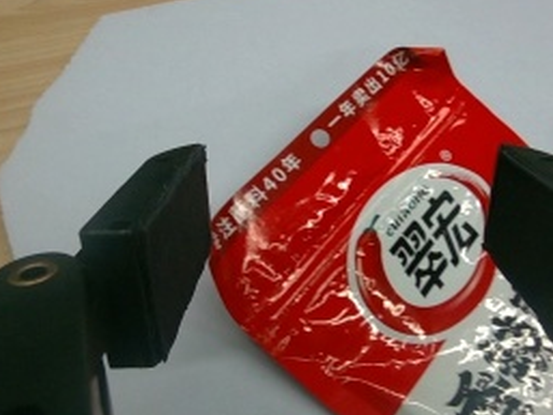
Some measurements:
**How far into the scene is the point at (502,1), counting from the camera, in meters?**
Roughly 0.317 m from the viewpoint.

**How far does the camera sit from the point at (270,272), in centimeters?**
I'd say 18.2 cm.

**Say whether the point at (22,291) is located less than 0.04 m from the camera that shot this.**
No.

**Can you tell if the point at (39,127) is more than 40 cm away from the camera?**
No.

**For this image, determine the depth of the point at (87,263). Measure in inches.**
Roughly 3.0 in.

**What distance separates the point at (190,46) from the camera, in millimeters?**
That's 282 mm.

